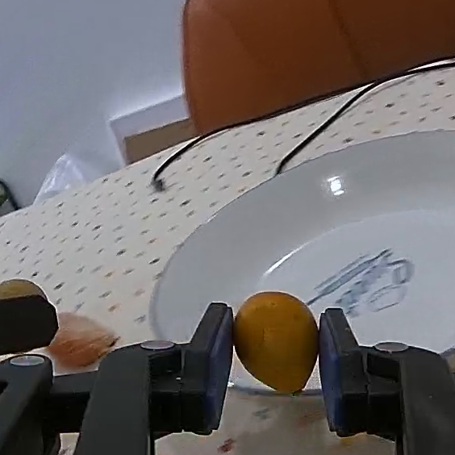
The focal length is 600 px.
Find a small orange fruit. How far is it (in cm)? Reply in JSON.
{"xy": [273, 336], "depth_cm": 12.4}
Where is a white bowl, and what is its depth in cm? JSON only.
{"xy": [426, 234], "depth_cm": 30.6}
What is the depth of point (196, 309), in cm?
28.6
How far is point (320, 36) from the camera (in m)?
0.724
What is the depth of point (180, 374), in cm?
9.8
